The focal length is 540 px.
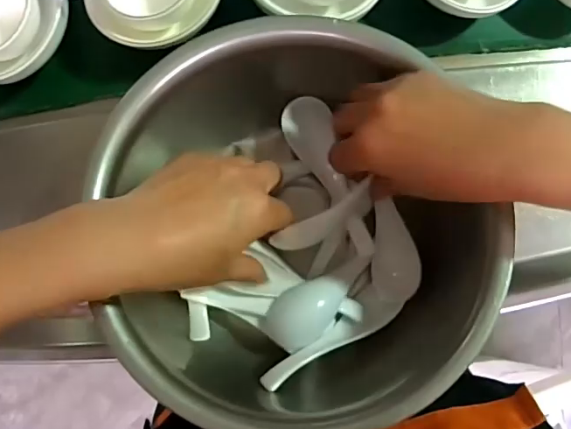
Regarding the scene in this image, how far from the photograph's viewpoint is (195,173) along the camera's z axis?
0.285 m

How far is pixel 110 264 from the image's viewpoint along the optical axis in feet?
0.803

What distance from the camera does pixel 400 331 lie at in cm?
35.4

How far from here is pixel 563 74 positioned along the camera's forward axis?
15.91 inches

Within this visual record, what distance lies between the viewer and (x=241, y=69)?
41.9 centimetres

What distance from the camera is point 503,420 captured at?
259 mm

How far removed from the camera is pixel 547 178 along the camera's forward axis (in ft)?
0.769

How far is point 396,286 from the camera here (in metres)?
0.363

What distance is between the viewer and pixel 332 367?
14.78 inches
